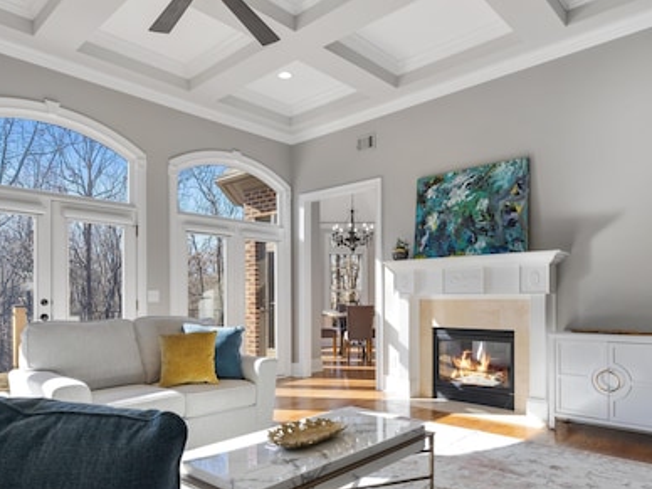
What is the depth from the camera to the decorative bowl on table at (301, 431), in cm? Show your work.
Opposite edges: (268, 440), (343, 425)
Physical size parallel to the image plane ≈ 35.0 cm
Size in the image = √((343 − 268)² + (440 − 425)²) = 76 px
Focal length ≈ 510 px
Depth = focal length × physical size / size in the image = 510 × 35.0 / 76 = 234.9 cm
